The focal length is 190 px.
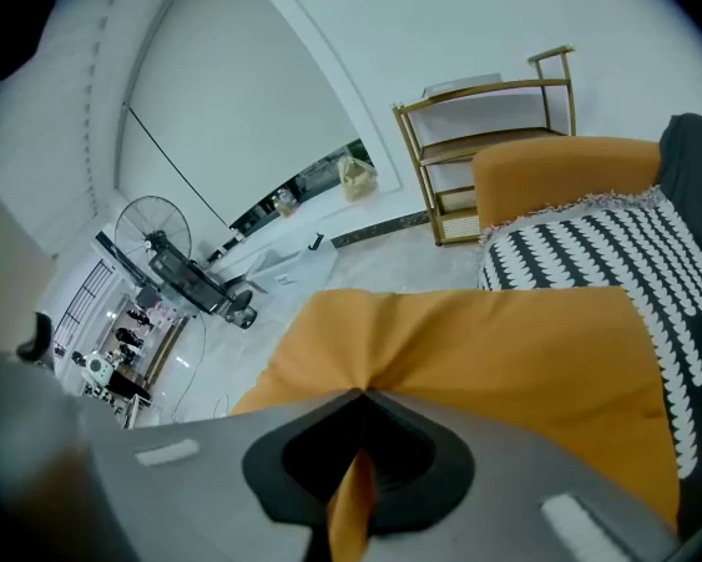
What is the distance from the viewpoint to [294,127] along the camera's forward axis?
1040mm

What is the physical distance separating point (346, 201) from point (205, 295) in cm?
222.5

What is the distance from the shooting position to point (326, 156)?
1.167 metres

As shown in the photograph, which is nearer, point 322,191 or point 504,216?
point 504,216

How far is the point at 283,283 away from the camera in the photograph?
4.291 feet

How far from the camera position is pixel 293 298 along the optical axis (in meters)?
1.361

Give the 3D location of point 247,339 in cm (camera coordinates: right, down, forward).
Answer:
(-80.6, 44.3, 132.9)

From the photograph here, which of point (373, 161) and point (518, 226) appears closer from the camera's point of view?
point (518, 226)

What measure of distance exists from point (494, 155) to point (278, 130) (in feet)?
4.377

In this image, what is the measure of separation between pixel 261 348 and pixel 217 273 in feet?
5.963

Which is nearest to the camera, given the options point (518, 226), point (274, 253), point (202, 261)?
point (518, 226)

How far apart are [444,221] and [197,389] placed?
221.9cm

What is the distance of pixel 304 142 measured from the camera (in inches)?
43.71

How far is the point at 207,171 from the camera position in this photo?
4.609 ft

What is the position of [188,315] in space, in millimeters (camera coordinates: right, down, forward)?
(-2995, 591, 2869)

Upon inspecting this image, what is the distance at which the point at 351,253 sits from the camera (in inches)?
53.75

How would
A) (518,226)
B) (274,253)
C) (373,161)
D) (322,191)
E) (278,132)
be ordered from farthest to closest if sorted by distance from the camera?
(274,253), (322,191), (278,132), (373,161), (518,226)

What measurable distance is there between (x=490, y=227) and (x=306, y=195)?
154.0cm

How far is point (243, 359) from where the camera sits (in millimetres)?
1182

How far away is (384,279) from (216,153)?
1.717 m

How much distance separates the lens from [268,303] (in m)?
1.520

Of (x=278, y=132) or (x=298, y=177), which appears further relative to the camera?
(x=298, y=177)

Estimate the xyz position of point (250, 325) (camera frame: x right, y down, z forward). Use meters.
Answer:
(-0.840, 0.361, 1.444)
